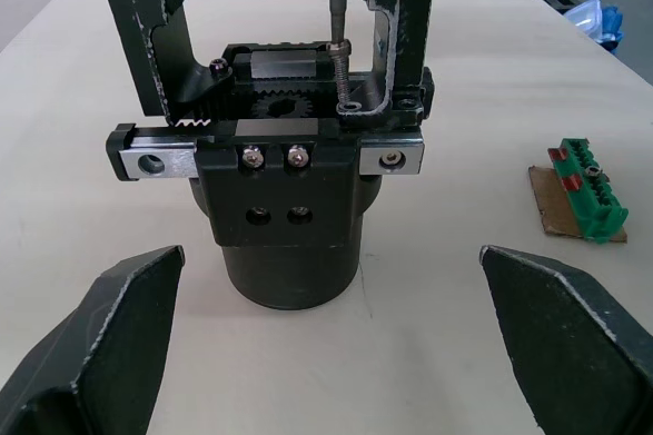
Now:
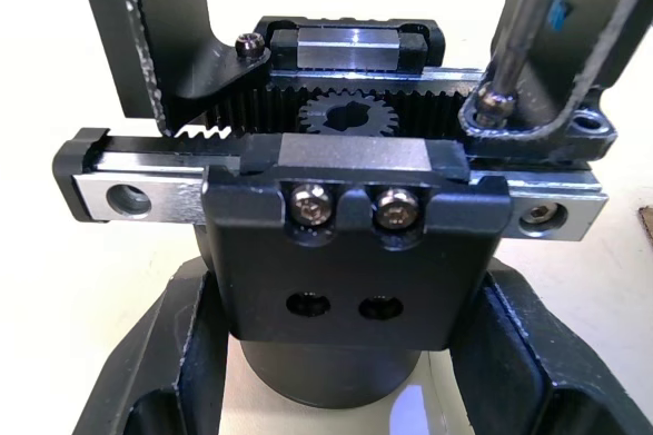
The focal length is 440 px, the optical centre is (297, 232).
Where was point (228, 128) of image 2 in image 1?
[209, 120]
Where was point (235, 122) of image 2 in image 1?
[213, 116]
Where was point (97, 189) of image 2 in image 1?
[132, 158]
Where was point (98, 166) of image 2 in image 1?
[132, 145]
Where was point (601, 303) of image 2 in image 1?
[492, 235]
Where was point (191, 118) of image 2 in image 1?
[185, 114]
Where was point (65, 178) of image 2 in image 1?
[113, 153]
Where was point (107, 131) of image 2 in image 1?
[134, 125]
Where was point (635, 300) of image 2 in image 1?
[516, 232]
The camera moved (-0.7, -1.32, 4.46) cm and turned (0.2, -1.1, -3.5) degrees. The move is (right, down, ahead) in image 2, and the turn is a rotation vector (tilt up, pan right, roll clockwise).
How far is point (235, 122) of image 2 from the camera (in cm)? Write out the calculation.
Same point in image 1: (213, 116)
Lens distortion: small
Without the rotation = (213, 116) rotated by (-0.2, 1.1, 3.5) degrees = (229, 113)
Parallax in y = 113 − 122 = -9 px, too small to triangulate
Depth by eye ≈ 7.8 cm
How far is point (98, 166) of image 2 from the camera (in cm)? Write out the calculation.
Same point in image 1: (132, 145)
Lens distortion: small
Without the rotation = (132, 145) rotated by (-0.2, 1.1, 3.5) degrees = (147, 138)
Parallax in x = 147 − 98 = 49 px
Pixels from centre = 147 − 297 = -150 px
Depth = (focal length × move right − pixels from centre × move ahead) / parallax = (440 × (-0.7) − (-150) × 4.46) / 49 = (-308 − (-669)) / 49 = 361 / 49 = 7.4 cm
